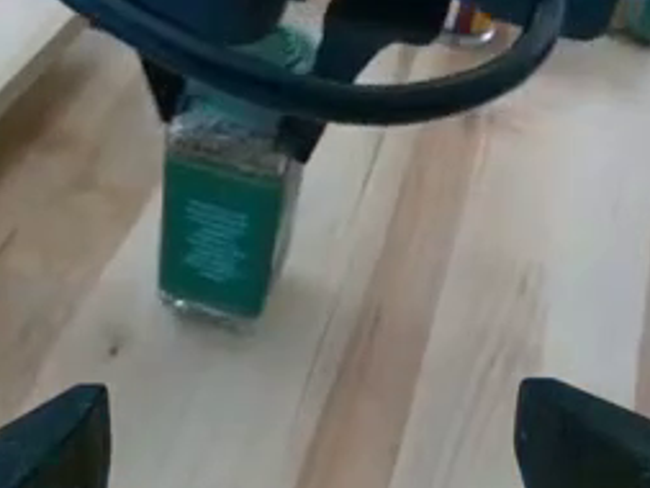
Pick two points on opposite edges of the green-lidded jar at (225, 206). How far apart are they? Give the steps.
Actual span ≈ 4.3 cm
Endpoints: (165, 196), (292, 219)
Span in the image = √((292 − 165)² + (219 − 196)²) = 129 px
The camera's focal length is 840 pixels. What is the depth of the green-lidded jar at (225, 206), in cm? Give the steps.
Distance = focal length × actual span ÷ span in the image = 840 × 4.3 ÷ 129 = 28.0 cm
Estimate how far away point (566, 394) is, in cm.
9.9
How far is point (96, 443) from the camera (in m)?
0.10
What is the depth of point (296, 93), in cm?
14.6
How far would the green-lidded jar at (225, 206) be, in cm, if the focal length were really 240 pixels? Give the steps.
Distance = focal length × actual span ÷ span in the image = 240 × 4.3 ÷ 129 = 8.0 cm
